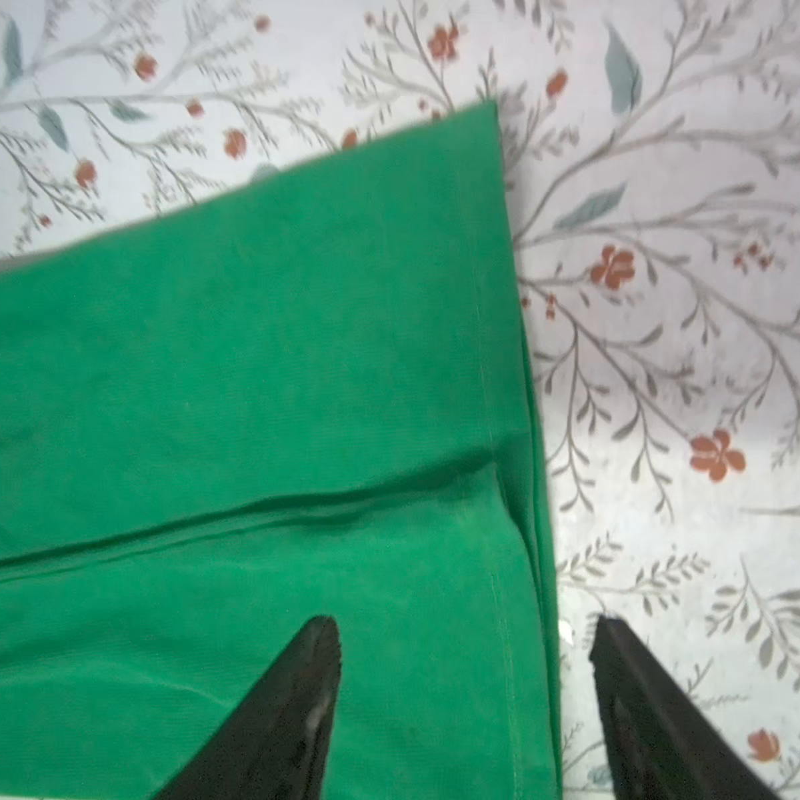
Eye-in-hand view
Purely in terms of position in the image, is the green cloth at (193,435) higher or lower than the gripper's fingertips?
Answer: higher
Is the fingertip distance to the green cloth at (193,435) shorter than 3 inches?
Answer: no
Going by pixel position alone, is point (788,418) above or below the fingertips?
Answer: above
